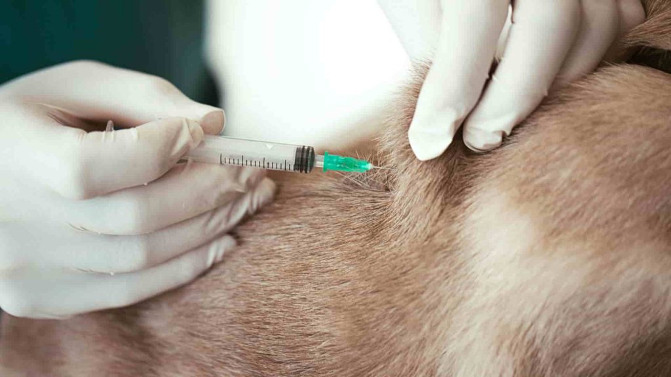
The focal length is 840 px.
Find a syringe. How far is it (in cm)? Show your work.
Position in the image: (270, 156)
Edges: (191, 150), (372, 165)
Size in the image = √((372 − 191)² + (165 − 150)²) = 182 px
Real size ≈ 6.7 cm
Distance = focal length × real size ÷ size in the image = 840 × 6.7 ÷ 182 = 30.9 cm
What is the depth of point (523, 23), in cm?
25.0
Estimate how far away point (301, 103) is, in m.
0.39
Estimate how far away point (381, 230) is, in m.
0.28
